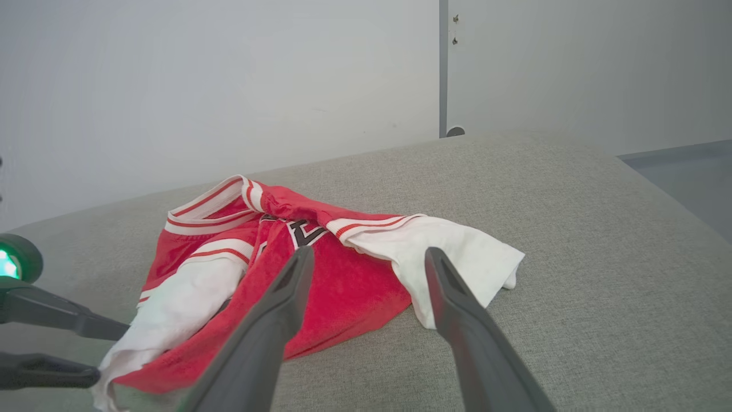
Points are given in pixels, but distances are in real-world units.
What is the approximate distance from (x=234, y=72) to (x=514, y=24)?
53.3 cm

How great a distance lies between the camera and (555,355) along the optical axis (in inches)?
6.91

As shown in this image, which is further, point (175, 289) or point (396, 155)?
point (396, 155)

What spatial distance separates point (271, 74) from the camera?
1.709ft

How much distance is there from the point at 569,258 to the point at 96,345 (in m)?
0.406

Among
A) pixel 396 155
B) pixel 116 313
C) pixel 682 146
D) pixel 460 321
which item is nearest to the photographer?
pixel 460 321

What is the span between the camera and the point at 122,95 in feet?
1.689

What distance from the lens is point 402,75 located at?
54.0 centimetres

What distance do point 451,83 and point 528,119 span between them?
8.51 inches

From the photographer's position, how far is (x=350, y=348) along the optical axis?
20.1cm

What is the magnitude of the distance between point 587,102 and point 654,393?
2.252 ft

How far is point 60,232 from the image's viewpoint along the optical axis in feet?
1.346

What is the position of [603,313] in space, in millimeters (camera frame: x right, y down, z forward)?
(163, 75, 189)

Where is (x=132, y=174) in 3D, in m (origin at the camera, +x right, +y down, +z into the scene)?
(-0.514, -0.068, 0.612)

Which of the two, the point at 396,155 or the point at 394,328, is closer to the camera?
the point at 394,328

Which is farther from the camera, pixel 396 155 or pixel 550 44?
pixel 550 44

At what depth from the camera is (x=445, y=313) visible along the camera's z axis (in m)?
0.082

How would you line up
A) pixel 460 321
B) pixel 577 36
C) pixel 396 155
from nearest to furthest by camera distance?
pixel 460 321 → pixel 396 155 → pixel 577 36

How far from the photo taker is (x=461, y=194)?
1.008 feet

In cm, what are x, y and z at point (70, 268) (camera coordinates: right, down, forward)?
(-35.1, 7.6, 32.3)

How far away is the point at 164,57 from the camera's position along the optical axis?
0.486m

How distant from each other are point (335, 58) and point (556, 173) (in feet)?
1.332

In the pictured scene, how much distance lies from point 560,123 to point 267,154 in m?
0.681
